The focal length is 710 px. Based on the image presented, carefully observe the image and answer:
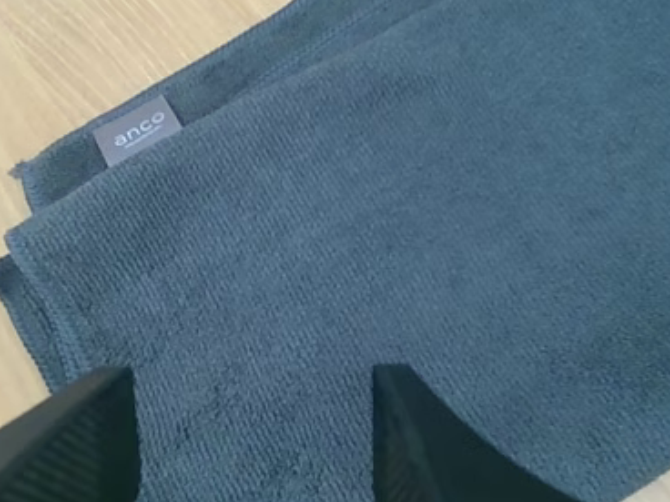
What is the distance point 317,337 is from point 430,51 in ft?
0.38

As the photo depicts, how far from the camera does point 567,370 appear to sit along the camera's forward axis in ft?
0.73

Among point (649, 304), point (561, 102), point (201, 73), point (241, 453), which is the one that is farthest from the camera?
point (201, 73)

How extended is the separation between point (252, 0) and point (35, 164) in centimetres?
11.2

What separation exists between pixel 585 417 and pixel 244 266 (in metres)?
0.12

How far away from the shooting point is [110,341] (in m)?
0.23

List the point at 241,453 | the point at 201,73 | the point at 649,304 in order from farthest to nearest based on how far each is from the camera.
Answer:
the point at 201,73, the point at 649,304, the point at 241,453

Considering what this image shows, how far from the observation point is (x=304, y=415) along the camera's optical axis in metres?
0.21

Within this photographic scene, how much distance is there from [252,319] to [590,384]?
0.350ft

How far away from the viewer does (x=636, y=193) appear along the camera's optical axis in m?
0.24

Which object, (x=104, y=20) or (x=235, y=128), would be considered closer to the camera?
(x=235, y=128)

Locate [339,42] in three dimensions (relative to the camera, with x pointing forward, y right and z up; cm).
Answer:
(27.0, 0.2, 8.1)

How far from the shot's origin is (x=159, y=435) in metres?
0.21

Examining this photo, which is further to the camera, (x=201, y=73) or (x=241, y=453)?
(x=201, y=73)

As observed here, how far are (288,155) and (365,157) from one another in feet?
0.09

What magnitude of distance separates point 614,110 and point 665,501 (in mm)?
130

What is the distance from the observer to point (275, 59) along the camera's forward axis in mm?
282

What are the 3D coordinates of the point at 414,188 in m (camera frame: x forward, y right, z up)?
(0.244, 0.027, 0.022)

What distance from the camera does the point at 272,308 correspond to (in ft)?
0.72

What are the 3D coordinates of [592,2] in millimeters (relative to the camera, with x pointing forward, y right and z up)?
(259, 96, 93)

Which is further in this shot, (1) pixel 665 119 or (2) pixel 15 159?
(2) pixel 15 159

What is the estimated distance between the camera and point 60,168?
0.884ft

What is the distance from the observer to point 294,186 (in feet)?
0.79
